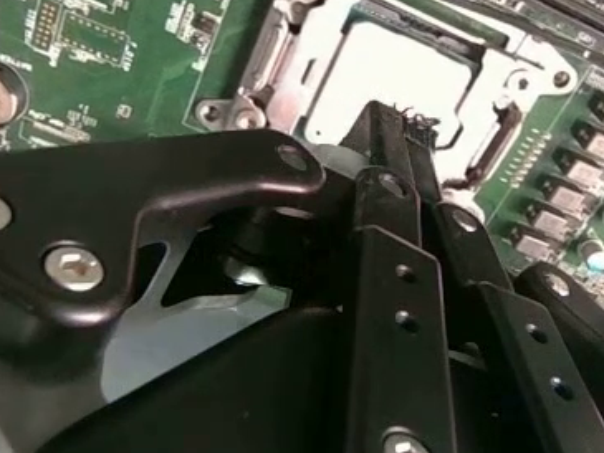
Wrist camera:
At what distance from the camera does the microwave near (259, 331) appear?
I don't see any microwave in this image.
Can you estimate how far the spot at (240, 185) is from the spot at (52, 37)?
0.13 metres
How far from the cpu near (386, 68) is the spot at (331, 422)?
0.14 metres
